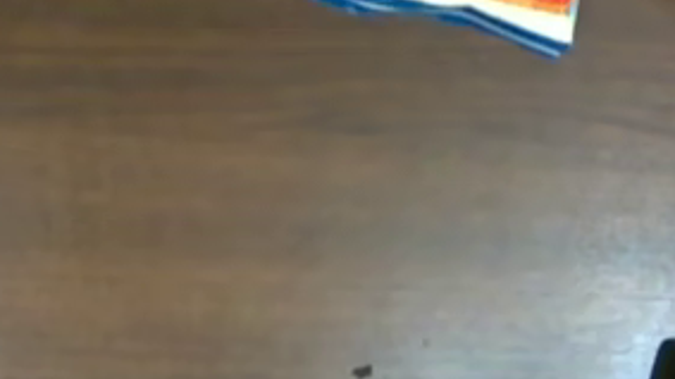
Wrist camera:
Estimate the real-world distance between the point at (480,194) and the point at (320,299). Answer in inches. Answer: Approx. 2.9 in.
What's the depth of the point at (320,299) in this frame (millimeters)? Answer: Approx. 308 mm.
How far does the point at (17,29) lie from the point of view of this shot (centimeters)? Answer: Approx. 25.3 cm.
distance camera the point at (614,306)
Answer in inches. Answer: Approx. 13.3 in.
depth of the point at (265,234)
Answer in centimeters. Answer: Approx. 29.5 cm.
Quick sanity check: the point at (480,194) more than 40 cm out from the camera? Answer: No.
